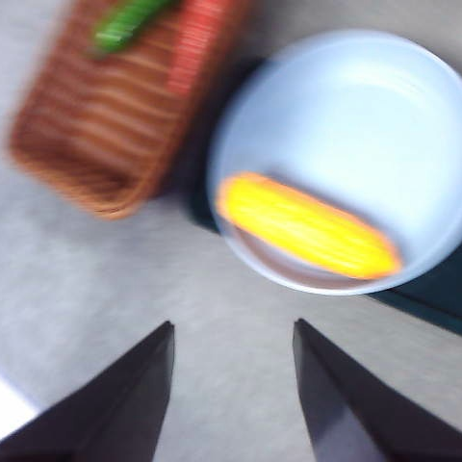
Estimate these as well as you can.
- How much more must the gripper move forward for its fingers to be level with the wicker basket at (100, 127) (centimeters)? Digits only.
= 35.7
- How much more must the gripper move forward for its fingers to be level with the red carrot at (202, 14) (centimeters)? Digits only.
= 30.1
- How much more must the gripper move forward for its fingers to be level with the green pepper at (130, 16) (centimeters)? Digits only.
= 37.4
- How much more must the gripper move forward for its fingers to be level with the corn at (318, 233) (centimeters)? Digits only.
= 17.2
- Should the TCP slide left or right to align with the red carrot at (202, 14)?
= left
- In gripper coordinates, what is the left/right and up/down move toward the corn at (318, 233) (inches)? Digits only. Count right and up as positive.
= (+2.3, -1.5)
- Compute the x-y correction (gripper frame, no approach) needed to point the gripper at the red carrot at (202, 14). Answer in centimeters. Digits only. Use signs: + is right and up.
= (-2.6, +10.8)
